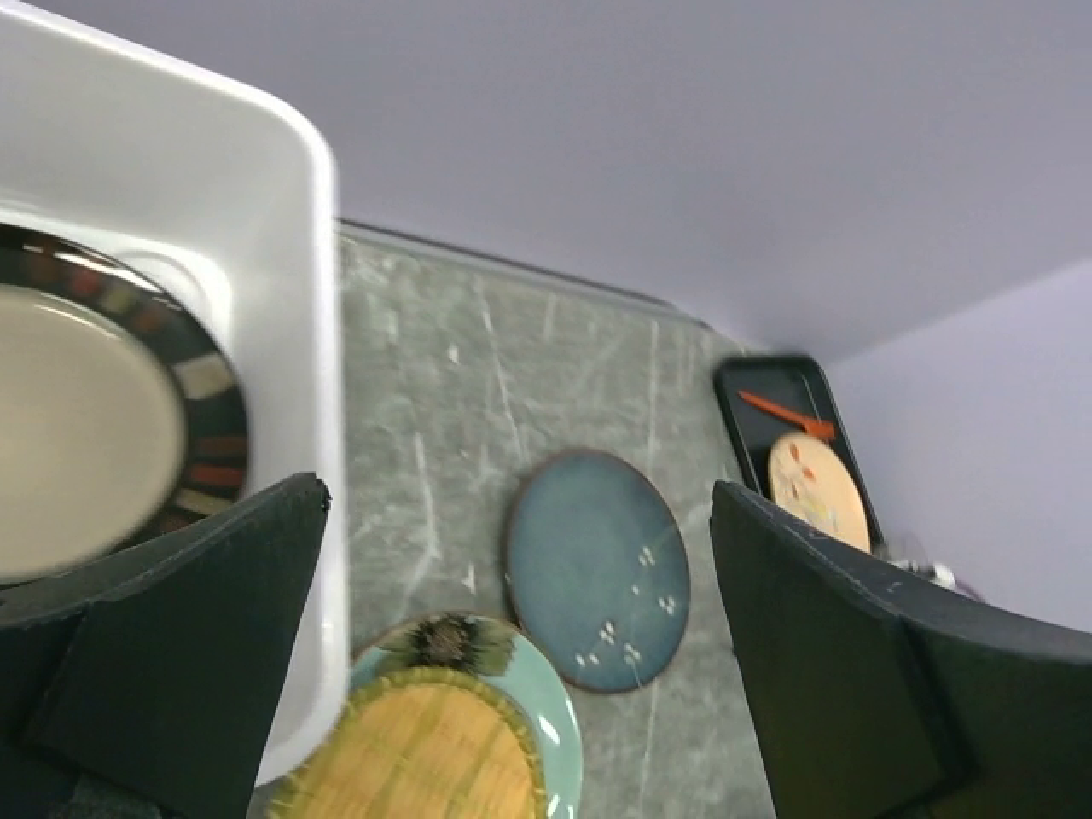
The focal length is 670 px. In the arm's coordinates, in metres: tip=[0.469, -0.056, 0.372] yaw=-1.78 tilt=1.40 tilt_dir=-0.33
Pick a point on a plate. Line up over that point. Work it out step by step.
Plate: at (483, 647)
Going straight down, the gripper lands at: (199, 656)
Error right in the picture ~ 0.168 m
Error up in the picture ~ 0.015 m
Picture right, in the arm's axes = (cos(yaw), sin(yaw)) = (cos(-1.78), sin(-1.78)) = (-0.208, -0.978)
Picture up, in the arm's axes = (-sin(yaw), cos(yaw)) = (0.978, -0.208)
Move = error right * picture right + error up * picture up = 0.168 * (-0.208, -0.978) + 0.015 * (0.978, -0.208) = (-0.020, -0.167) m
Target = tip + move = (0.469, -0.056) + (-0.020, -0.167) = (0.449, -0.223) m
Distance to move = sqrt((-0.020)**2 + (-0.167)**2) = 0.168 m
Lined up before the move (within 0.02 m)? 0.168 >= 0.02, so no
